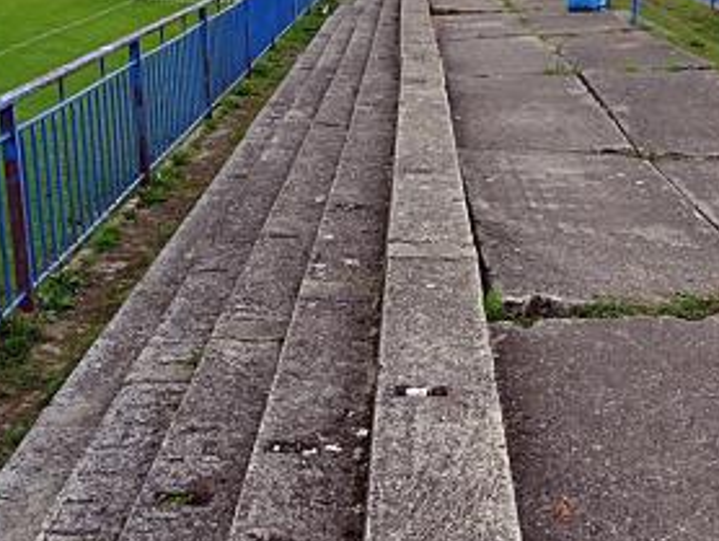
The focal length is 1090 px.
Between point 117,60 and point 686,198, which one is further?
point 117,60

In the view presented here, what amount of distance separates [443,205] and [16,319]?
88.3 inches

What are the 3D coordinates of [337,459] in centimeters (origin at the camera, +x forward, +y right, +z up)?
(353, -7, -59)

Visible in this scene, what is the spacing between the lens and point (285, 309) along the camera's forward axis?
5184mm

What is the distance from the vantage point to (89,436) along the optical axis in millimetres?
4226

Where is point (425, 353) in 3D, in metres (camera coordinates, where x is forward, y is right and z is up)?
(4.01, 0.24, -0.30)

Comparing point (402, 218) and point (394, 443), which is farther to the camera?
point (402, 218)

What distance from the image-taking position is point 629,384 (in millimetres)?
4197

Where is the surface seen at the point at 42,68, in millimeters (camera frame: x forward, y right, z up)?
(14553, -4207, 2691)

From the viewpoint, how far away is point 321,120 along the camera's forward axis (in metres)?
10.1

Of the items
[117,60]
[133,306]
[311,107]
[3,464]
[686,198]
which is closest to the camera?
[3,464]

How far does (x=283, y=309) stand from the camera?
17.0ft

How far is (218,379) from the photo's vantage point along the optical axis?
173 inches

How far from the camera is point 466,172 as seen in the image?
763 centimetres

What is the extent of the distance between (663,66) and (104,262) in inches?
317

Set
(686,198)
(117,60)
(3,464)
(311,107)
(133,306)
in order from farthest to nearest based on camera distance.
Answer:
1. (117,60)
2. (311,107)
3. (686,198)
4. (133,306)
5. (3,464)

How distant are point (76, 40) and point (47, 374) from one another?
43.8 ft

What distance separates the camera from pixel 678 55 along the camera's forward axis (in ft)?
42.8

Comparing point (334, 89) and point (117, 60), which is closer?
point (334, 89)

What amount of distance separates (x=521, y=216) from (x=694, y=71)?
6335 mm

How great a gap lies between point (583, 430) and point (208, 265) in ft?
9.50

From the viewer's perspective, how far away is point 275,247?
6.17 metres

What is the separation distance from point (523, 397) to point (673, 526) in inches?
37.4
